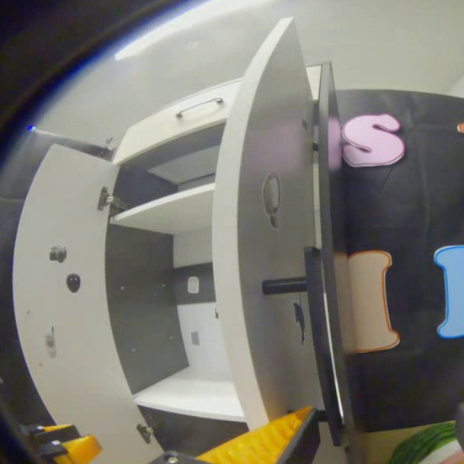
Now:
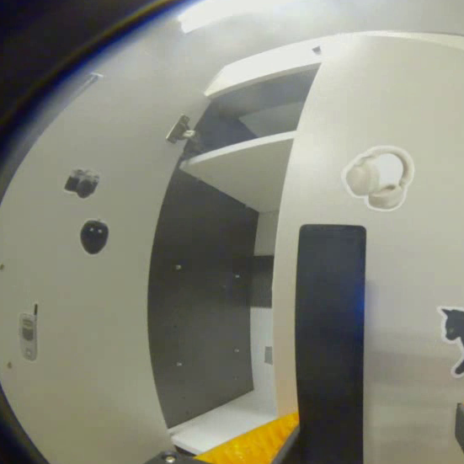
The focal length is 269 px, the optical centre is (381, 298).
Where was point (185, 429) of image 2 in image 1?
[144, 394]
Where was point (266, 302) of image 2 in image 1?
[188, 301]
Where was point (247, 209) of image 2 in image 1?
[163, 235]
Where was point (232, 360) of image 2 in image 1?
[168, 344]
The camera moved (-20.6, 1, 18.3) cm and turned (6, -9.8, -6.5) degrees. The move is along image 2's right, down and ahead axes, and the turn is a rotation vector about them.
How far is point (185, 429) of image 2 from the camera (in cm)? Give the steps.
In image 1: (144, 394)
Lens distortion: too large to triangulate
Depth ≈ 26.8 cm
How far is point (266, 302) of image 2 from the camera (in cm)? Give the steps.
In image 1: (188, 301)
Lens distortion: too large to triangulate
Depth ≈ 49.6 cm
